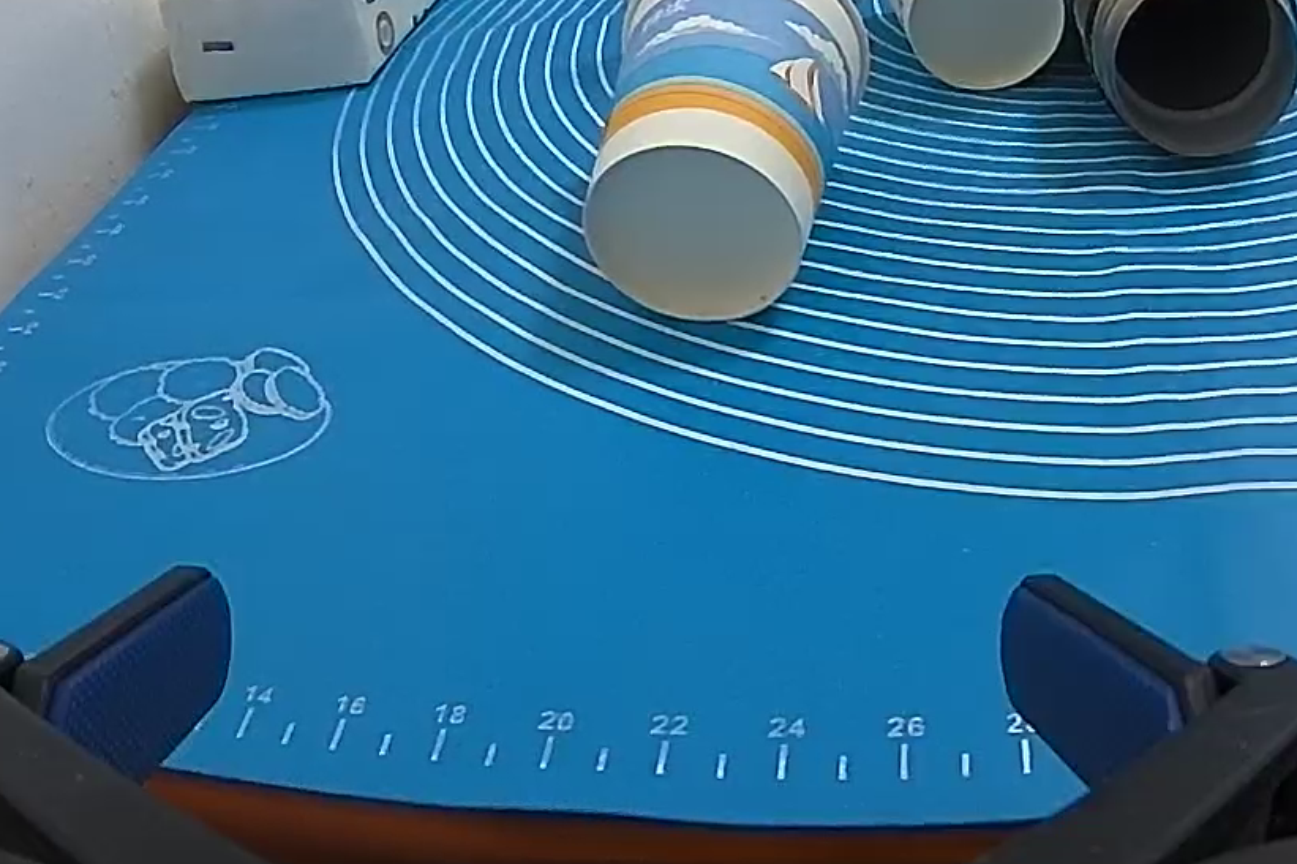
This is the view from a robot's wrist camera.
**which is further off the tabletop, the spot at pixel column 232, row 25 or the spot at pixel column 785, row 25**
the spot at pixel column 785, row 25

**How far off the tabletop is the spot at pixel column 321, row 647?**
0.0 inches

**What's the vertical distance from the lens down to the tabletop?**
6.3 inches

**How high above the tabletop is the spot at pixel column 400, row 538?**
0.0 inches

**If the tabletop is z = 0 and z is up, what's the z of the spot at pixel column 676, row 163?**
1.7 inches

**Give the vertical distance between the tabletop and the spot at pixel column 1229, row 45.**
1.4 inches

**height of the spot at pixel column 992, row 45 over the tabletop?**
0.6 inches

